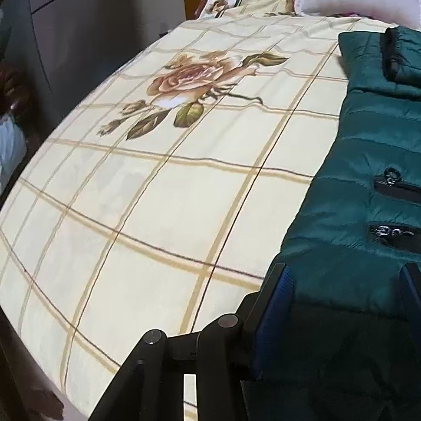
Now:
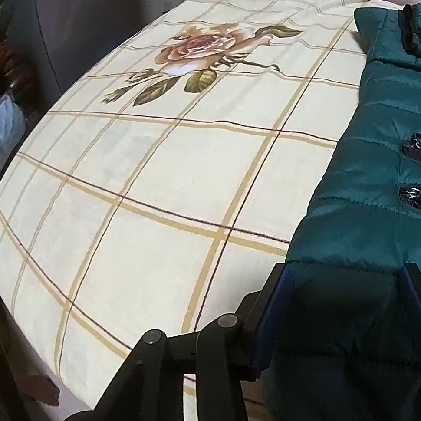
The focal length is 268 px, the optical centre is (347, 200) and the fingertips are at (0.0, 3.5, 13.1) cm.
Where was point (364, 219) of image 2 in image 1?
[332, 259]
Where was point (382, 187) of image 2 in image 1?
[351, 226]
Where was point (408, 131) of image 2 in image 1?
[381, 165]
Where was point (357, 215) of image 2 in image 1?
[325, 255]
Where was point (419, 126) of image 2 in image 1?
[393, 160]
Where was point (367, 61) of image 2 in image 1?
[348, 90]
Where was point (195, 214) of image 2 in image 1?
[183, 251]
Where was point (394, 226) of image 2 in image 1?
[360, 265]
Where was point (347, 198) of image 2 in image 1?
[316, 238]
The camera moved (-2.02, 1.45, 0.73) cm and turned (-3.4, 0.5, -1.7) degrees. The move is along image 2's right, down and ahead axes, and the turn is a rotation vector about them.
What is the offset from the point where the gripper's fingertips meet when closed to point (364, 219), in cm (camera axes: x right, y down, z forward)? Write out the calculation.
Match in image 1: (332, 259)
Lens distortion: small
Corrected for the turn = (332, 259) rotated by (3.4, -0.5, 1.7) degrees = (328, 242)
Shift in x = 328 - 364 = -36 px
Pixels from centre = 328 - 347 = -19 px
Depth = (focal length × move right - pixels from centre × move ahead) / shift = (268 × (-2.02) - (-19) × 0.73) / (-36) = (-541.36 - (-13.87)) / (-36) = -527.49 / (-36) = 14.7 cm
Right of the camera = (x - centre x) × depth / focal length = (364 - 347) × 14.7 / 268 = 0.9 cm
Down from the camera = (y - centre y) × depth / focal length = (219 - 200) × 14.7 / 268 = 1.0 cm
Offset = (right, down, depth) - fingertips = (0.9, 1.0, 14.7) - (0.0, 3.5, 13.1) = (0.9, -2.5, 1.6) cm
Would the fingertips close on that exact spot? no
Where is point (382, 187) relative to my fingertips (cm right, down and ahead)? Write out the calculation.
Match in image 1: (351, 226)
Lens distortion: small
Corrected for the turn = (351, 226) rotated by (3.4, -0.5, 1.7) degrees = (348, 210)
Shift in x = 348 - 382 = -34 px
Pixels from centre = 348 - 347 = 1 px
Depth = (focal length × move right - pixels from centre × move ahead) / shift = (268 × (-2.02) - 1 × 0.73) / (-34) = (-541.36 - 0.73) / (-34) = -542.09 / (-34) = 15.9 cm
Right of the camera = (x - centre x) × depth / focal length = (382 - 347) × 15.9 / 268 = 2.1 cm
Down from the camera = (y - centre y) × depth / focal length = (187 - 200) × 15.9 / 268 = -0.8 cm
Offset = (right, down, depth) - fingertips = (2.1, -0.8, 15.9) - (0.0, 3.5, 13.1) = (2.1, -4.3, 2.8) cm
Would the fingertips close on that exact spot? no
